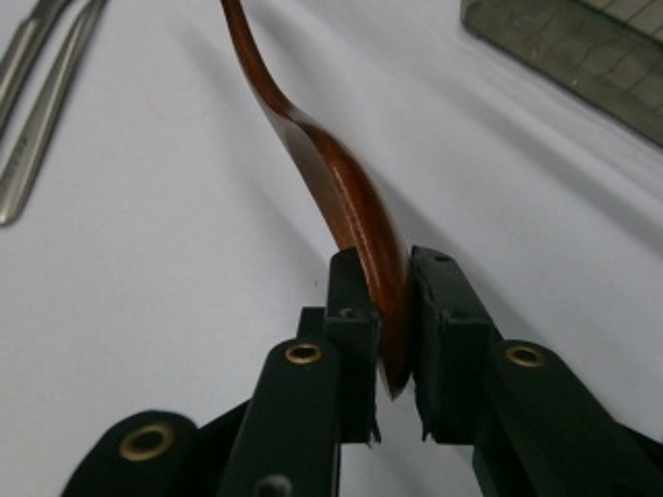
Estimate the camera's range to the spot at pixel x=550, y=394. 61mm.
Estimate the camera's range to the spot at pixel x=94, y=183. 172mm.
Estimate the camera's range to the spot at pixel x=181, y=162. 169mm.
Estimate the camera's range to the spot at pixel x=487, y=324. 71mm.
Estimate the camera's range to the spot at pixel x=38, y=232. 166mm.
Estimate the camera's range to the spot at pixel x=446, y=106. 159mm.
